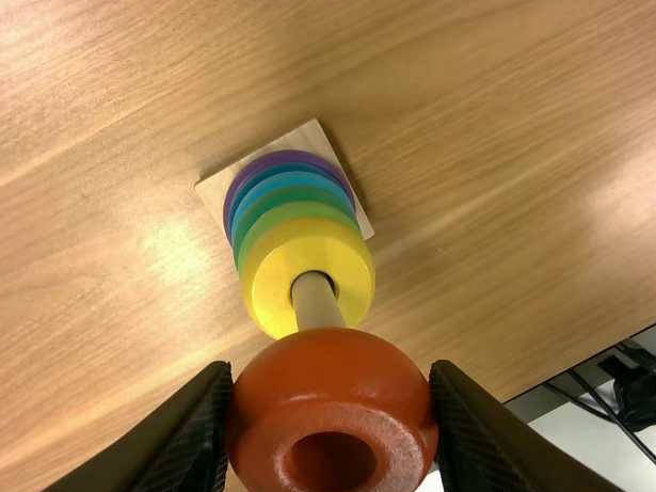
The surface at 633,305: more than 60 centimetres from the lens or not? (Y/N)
N
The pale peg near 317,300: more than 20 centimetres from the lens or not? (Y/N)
N
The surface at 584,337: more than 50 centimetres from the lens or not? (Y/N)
N
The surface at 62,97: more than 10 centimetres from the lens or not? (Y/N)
Y
